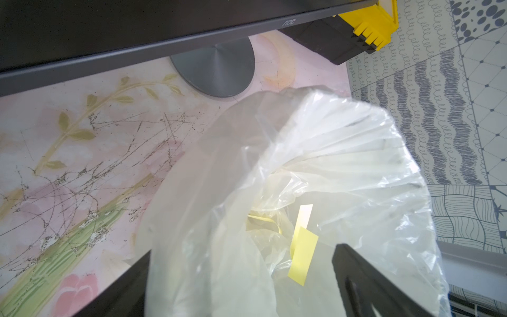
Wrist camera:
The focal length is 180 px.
State whether the yellow note at column 307, row 239 appears left or right of the gripper.
Answer:
Right.
distance camera the yellow note at column 307, row 239
Answer:
~8.8 inches.
